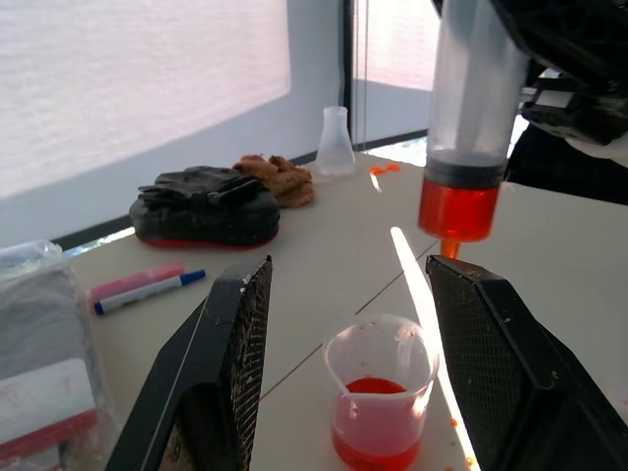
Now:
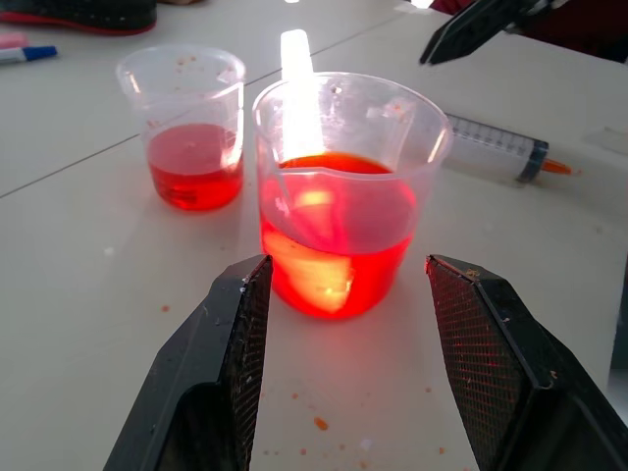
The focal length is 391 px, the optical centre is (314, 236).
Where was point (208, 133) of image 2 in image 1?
[396, 407]
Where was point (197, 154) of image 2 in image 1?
[384, 425]
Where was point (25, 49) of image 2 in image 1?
[181, 277]
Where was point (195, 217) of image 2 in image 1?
out of view
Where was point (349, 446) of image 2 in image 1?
out of view
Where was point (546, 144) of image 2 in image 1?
out of view
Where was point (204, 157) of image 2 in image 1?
[390, 427]
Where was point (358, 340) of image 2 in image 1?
out of view
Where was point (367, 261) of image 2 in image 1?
out of view
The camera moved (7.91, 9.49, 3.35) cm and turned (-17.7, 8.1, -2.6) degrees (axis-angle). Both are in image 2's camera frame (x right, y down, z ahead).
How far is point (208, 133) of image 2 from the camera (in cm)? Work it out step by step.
Match in image 1: (396, 407)
Lens distortion: small
Without the rotation = (396, 407) rotated by (17.7, -8.1, 2.6) degrees = (331, 277)
Disparity in y = 277 - 133 = 144 px
Pixels from centre = 277 - 236 = 41 px
Depth = (focal length * move down - pixels from centre * move ahead) / disparity = (391 * 9.49 - 41 * 3.35) / 144 = (3710.59 - 137.35) / 144 = 3573.24 / 144 = 24.8 cm
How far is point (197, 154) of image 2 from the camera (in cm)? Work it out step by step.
Match in image 1: (384, 425)
Lens distortion: small
Without the rotation = (384, 425) rotated by (17.7, -8.1, 2.6) degrees = (319, 291)
Disparity in y = 291 - 154 = 137 px
Pixels from centre = 291 - 236 = 55 px
Depth = (focal length * move down - pixels from centre * move ahead) / disparity = (391 * 9.49 - 55 * 3.35) / 137 = (3710.59 - 184.25) / 137 = 3526.34 / 137 = 25.7 cm
